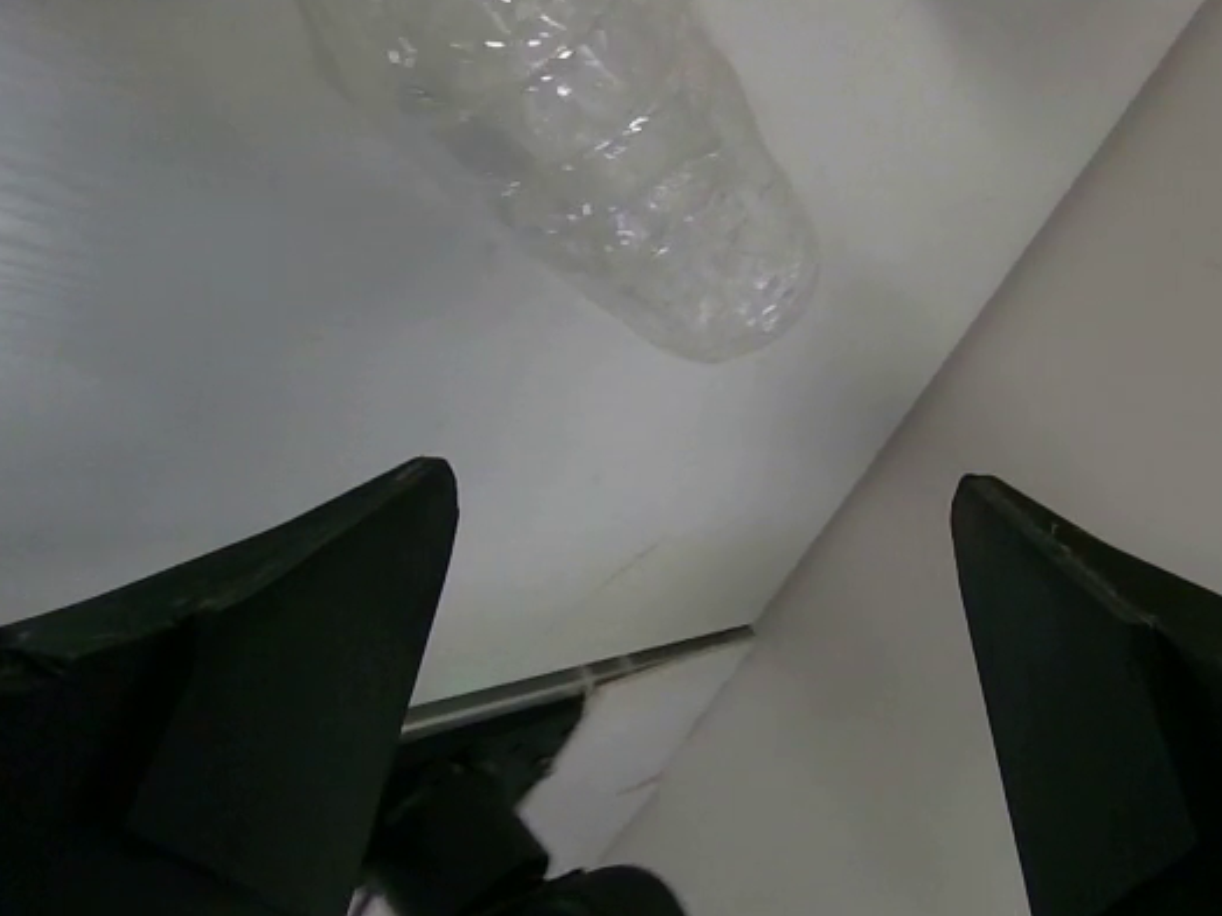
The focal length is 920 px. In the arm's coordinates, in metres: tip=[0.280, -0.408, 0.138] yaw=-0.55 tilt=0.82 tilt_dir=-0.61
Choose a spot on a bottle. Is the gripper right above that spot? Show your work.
Bottle: pixel (472, 8)
Spot straight below the gripper: (306, 157)
Error right in the picture ≈ 0.047 m
Error up in the picture ≈ 0.015 m
Picture right, in the arm's axes = (cos(yaw), sin(yaw)) = (cos(-0.55), sin(-0.55)) = (0.853, -0.523)
Picture up, in the arm's axes = (-sin(yaw), cos(yaw)) = (0.523, 0.853)
Move = error right × picture right + error up × picture up = 0.047 × (0.853, -0.523) + 0.015 × (0.523, 0.853) = (0.048, -0.012) m
New position = tip + move = (0.280, -0.408) + (0.048, -0.012) = (0.328, -0.420) m
Length of the move = √(0.048² + (-0.012)²) = 0.049 m
Lined up (within 0.02 m)? 0.049 ≥ 0.02, so no
